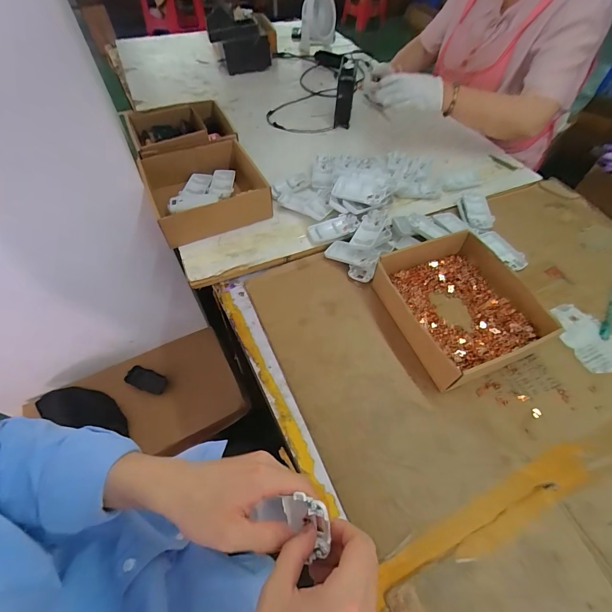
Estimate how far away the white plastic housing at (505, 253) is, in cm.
60.0
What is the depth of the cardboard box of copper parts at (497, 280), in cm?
49.9
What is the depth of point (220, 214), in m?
0.596
